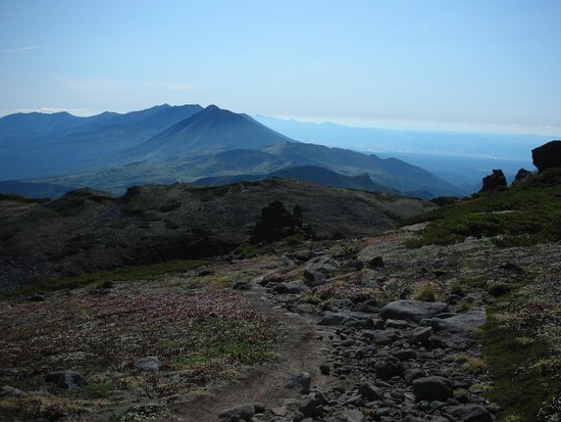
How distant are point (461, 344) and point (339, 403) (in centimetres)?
666

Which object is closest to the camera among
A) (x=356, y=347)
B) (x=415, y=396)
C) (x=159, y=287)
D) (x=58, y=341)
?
(x=415, y=396)

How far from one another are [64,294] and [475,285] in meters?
45.3

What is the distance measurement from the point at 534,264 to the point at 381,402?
19.2 m

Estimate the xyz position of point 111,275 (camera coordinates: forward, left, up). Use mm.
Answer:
(63734, 24097, -9215)

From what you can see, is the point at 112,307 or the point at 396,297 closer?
the point at 396,297

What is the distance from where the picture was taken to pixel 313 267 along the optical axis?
40.6 metres

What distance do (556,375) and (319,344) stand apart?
1103 cm

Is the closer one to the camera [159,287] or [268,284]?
[268,284]

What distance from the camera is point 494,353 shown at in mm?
16816

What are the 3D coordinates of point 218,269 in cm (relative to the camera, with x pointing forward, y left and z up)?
(5593, 776, -736)

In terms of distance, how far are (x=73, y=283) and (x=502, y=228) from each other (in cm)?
5189

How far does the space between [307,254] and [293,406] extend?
119 feet

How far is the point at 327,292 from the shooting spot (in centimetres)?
3138

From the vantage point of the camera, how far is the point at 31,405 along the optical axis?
46.4ft

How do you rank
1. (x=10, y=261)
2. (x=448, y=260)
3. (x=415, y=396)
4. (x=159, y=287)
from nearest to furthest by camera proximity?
(x=415, y=396) → (x=448, y=260) → (x=159, y=287) → (x=10, y=261)

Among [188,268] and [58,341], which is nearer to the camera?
[58,341]

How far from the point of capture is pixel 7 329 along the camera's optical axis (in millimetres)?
33517

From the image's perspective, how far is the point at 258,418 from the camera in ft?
47.7

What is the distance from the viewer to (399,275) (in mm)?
32411

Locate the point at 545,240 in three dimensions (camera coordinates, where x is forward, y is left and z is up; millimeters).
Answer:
(35575, -21590, -2426)

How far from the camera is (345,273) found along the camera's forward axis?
37.1 meters

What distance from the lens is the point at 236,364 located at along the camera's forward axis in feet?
62.6
